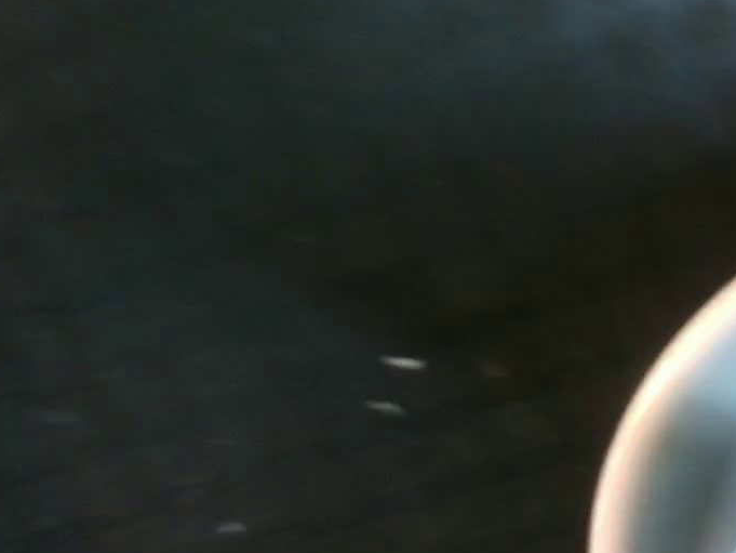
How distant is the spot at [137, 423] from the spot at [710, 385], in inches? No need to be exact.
3 in
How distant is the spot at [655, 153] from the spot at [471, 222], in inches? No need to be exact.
1 in
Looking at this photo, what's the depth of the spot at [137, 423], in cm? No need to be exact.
16 cm
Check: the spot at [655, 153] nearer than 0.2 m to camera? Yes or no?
Yes
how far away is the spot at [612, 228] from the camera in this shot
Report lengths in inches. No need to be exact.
5 in
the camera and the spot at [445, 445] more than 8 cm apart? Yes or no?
Yes
